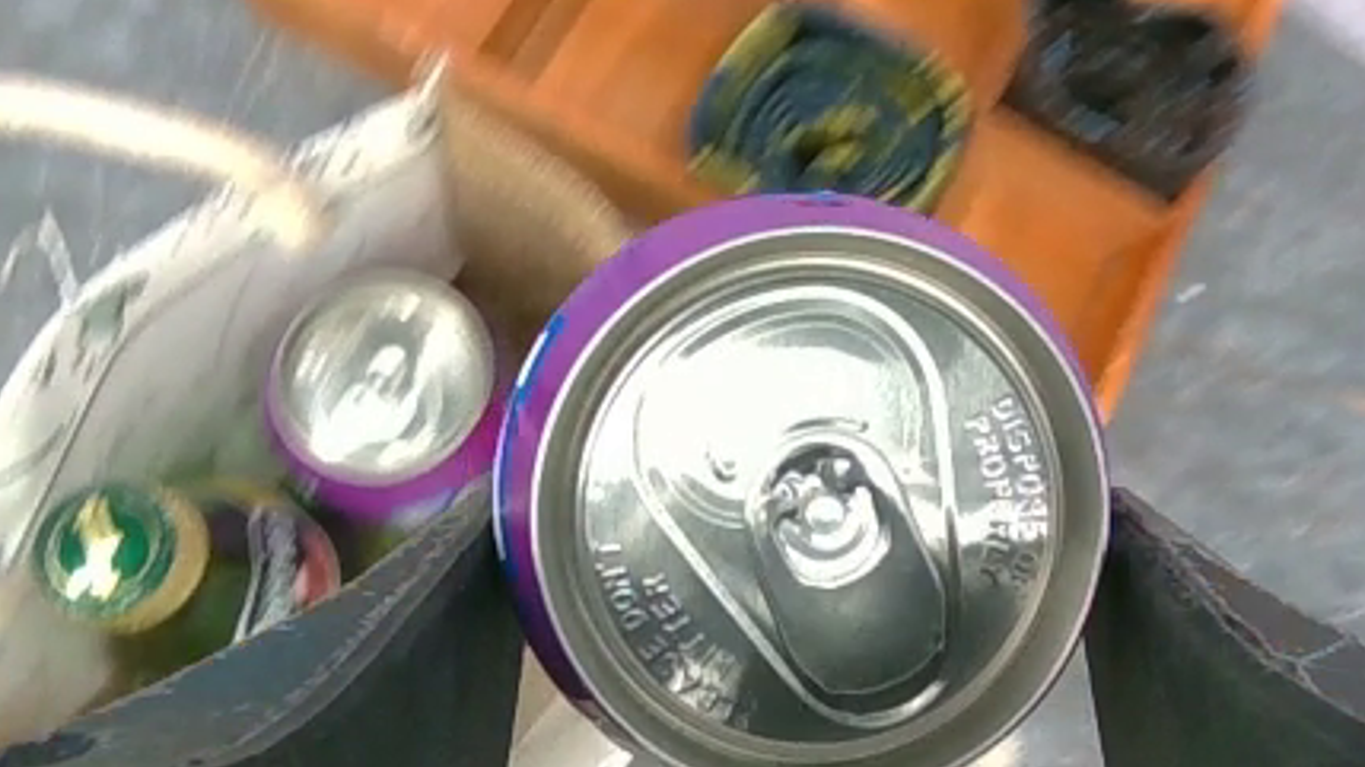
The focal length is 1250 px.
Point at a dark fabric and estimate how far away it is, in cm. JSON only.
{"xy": [819, 100], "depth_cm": 45.4}
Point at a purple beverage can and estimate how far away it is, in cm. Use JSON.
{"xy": [800, 482], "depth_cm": 11.9}
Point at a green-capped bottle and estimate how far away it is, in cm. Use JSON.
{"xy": [163, 568], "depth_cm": 23.5}
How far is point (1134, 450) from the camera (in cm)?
49.3
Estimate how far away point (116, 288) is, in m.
0.279
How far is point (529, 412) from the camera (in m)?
0.119
